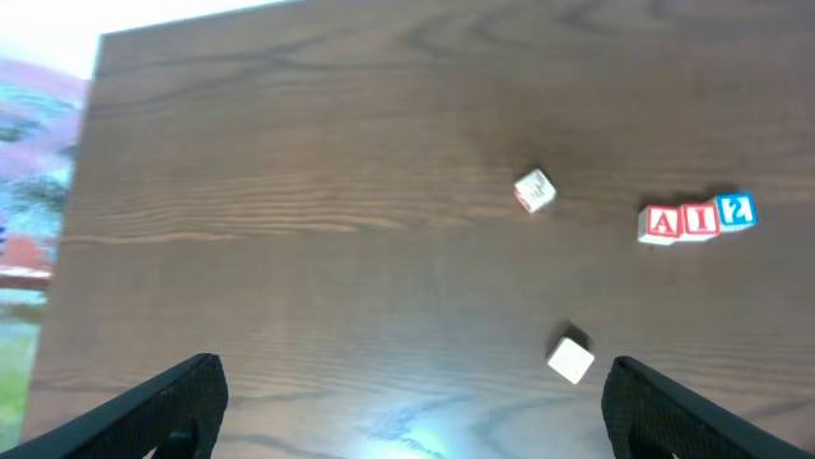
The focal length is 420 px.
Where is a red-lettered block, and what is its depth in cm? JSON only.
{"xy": [660, 218], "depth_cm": 39.7}
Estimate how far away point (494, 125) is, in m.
0.484
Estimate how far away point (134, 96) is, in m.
0.613
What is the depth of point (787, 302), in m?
0.386
